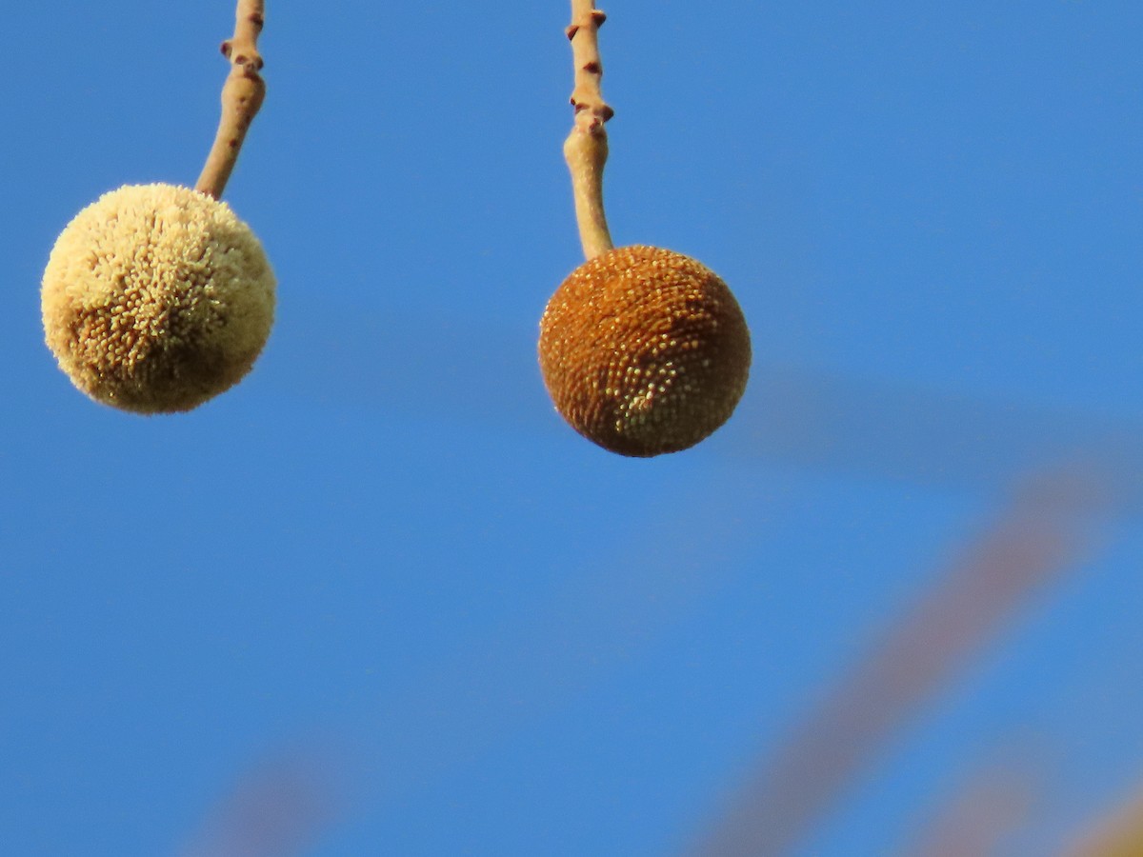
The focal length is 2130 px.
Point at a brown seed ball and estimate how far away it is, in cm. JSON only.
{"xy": [155, 298], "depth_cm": 25.3}
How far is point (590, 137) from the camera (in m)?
0.263
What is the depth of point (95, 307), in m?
0.254
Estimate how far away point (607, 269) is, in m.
0.254
